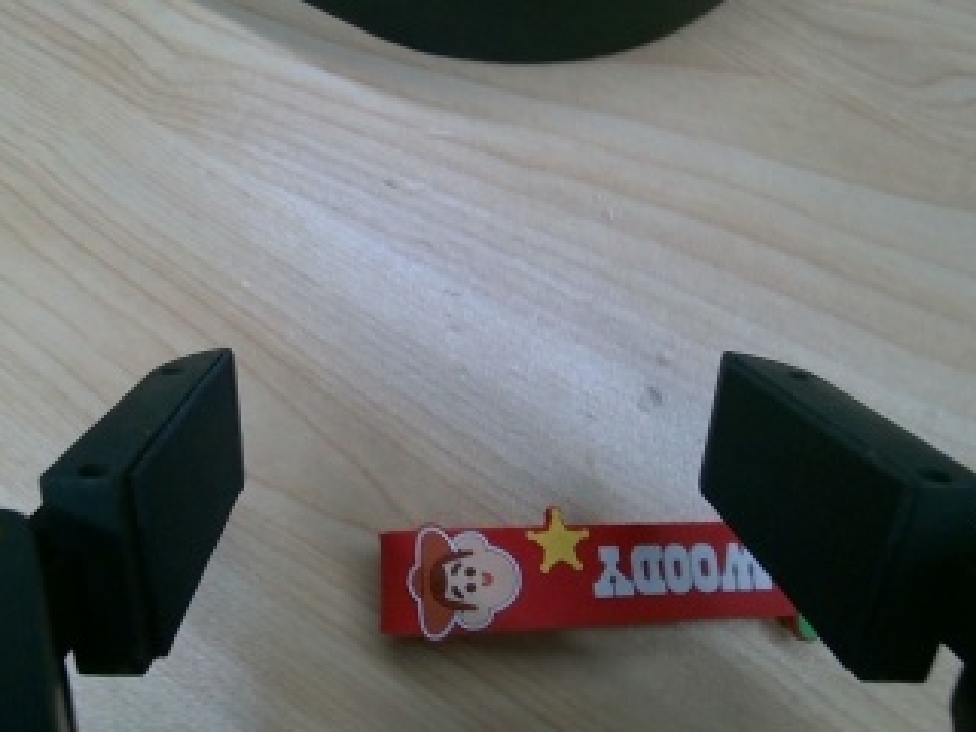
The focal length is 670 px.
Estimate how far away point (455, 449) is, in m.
0.126
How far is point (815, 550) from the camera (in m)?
0.074
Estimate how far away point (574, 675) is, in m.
0.113
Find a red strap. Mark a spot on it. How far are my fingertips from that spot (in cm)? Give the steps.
Where the fingertips would meet: at (469, 404), depth ≈ 11.2 cm
Red strap: at (553, 574), depth ≈ 10.4 cm
Ahead = object depth - fingertip depth = 10.4 - 11.2 = -0.8 cm
Right of the fingertips ≈ 1.3 cm
Down from the fingertips ≈ 2.6 cm
Distance = √(ahead² + right² + down²) = √((-0.8)² + 1.3² + 2.6²) = 3.0 cm
